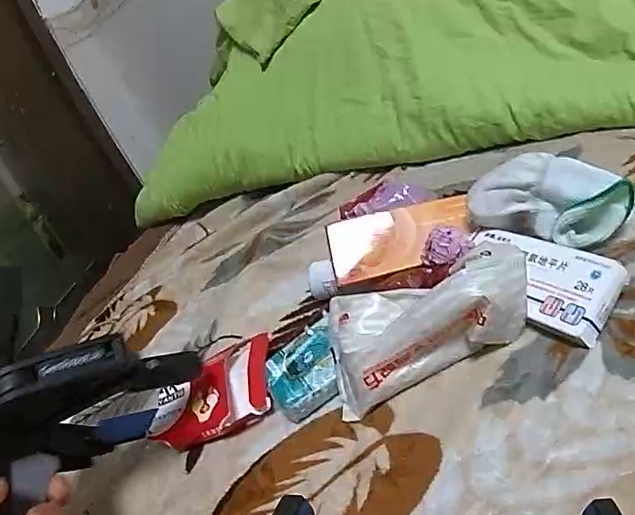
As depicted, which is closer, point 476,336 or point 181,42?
point 476,336

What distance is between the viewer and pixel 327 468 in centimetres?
26.6

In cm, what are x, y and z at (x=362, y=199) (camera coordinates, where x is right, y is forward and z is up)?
(3.4, 41.4, 4.5)

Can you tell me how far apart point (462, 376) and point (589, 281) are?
0.285ft

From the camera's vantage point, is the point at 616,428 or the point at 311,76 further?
the point at 311,76

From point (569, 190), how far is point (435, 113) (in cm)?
26.6

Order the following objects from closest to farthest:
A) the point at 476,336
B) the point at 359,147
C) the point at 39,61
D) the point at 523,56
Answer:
the point at 476,336, the point at 523,56, the point at 359,147, the point at 39,61

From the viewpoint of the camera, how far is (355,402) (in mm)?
291

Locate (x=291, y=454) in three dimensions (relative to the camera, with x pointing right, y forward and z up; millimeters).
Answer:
(-17, 290, -109)

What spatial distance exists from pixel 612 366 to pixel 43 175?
1207 millimetres

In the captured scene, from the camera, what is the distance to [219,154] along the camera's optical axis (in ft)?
2.363

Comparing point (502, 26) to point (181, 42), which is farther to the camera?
point (181, 42)

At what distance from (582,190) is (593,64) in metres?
0.267

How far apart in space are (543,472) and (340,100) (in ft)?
1.685

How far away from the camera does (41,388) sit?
239 mm

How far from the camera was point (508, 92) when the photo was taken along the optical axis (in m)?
0.504

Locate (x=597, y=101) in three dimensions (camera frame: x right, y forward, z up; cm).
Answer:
(25.2, 44.5, 16.0)

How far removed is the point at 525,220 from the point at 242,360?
20.5 centimetres

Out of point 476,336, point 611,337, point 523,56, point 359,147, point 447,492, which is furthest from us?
point 359,147

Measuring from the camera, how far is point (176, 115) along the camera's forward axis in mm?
1267

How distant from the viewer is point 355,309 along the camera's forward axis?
0.996 ft

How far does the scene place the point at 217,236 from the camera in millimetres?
669

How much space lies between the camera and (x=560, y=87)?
476mm
